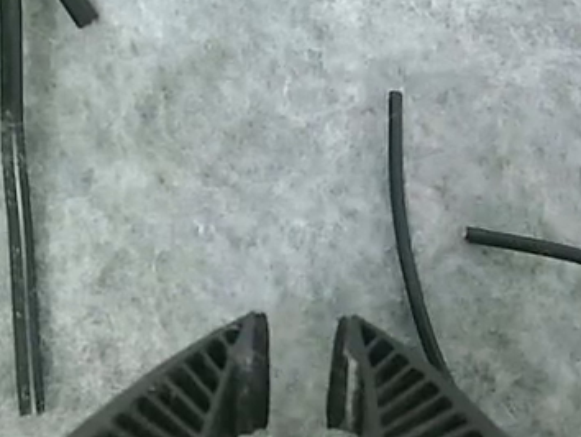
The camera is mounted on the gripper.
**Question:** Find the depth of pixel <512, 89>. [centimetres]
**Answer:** About 19.6 centimetres from the camera.

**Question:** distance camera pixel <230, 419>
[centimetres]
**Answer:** Roughly 11.3 centimetres.

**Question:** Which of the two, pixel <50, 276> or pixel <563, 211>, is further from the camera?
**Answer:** The farther one is pixel <563, 211>.

